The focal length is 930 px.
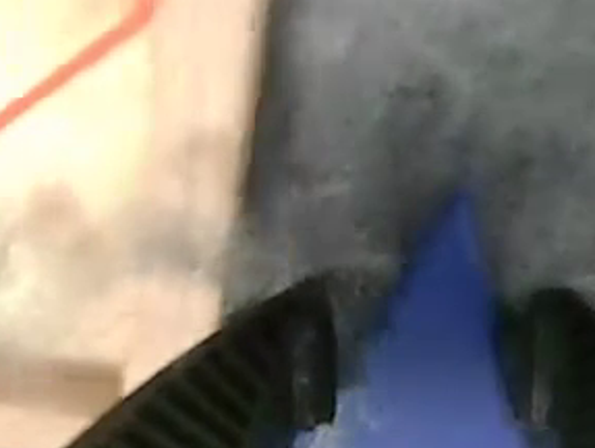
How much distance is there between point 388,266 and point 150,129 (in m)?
0.03

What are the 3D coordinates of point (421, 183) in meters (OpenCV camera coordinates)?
(0.015, -0.005, 0.111)

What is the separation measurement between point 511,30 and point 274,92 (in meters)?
0.03

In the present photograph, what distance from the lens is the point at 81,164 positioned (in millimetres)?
109

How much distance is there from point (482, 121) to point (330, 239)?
0.079 ft

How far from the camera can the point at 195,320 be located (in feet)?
0.38

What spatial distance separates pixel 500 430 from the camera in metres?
0.13

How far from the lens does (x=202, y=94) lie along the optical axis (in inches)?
3.96

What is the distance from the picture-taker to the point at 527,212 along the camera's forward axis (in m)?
0.11

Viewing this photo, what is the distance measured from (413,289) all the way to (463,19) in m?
0.04

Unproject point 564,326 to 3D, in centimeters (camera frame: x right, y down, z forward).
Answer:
(3.3, 1.3, 11.3)

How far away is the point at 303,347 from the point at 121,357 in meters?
0.02

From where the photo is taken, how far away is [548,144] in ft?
0.35

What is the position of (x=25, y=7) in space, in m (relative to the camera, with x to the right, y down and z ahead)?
(-0.028, -0.022, 0.098)

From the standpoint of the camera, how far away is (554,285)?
0.12m

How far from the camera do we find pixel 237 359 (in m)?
0.11

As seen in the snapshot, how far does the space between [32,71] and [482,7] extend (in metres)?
0.05

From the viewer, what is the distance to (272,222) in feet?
0.38

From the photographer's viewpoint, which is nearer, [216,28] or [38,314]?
[216,28]
